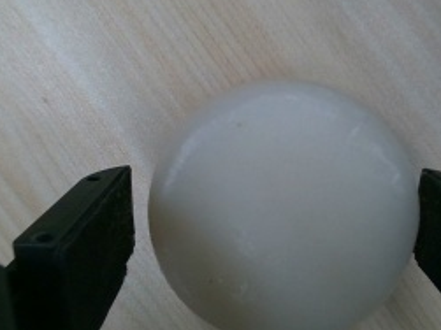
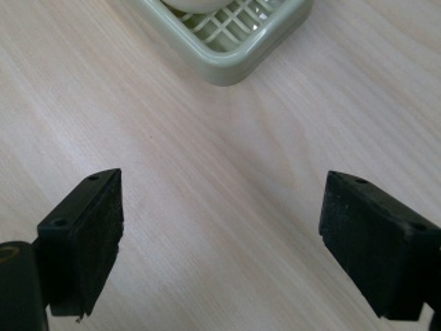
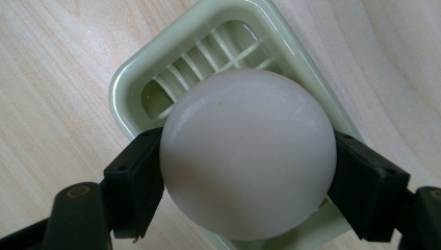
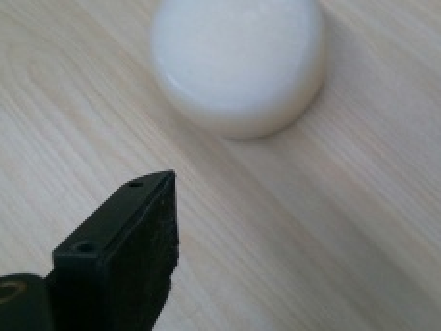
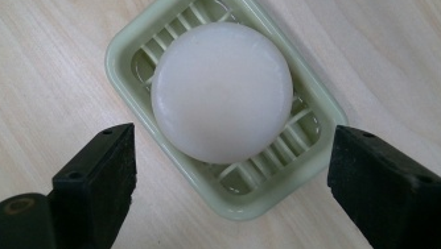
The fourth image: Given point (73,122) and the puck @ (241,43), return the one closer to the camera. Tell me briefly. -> I'd say the puck @ (241,43).
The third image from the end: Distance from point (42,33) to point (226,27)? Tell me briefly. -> The distance is about 10.5 cm.
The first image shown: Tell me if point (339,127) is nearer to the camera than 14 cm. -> Yes.
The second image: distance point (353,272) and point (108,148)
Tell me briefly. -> About 15.7 cm.
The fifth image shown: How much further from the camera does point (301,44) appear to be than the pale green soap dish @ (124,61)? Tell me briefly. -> Point (301,44) sits 2.6 cm further back.
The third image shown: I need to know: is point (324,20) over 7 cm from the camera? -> Yes.
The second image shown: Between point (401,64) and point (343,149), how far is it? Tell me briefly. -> Roughly 5.9 cm in a straight line.
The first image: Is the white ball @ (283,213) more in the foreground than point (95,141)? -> Yes.
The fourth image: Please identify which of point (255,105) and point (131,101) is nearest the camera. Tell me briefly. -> point (255,105)
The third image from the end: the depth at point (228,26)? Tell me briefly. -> 10.1 cm.
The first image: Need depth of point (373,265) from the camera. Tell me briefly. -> 7.5 cm.
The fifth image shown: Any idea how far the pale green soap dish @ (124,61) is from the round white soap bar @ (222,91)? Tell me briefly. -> ~5.8 cm
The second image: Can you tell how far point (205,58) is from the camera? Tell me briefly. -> It's roughly 15.6 cm from the lens.
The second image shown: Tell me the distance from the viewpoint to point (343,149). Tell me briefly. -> 18.7 cm or so.
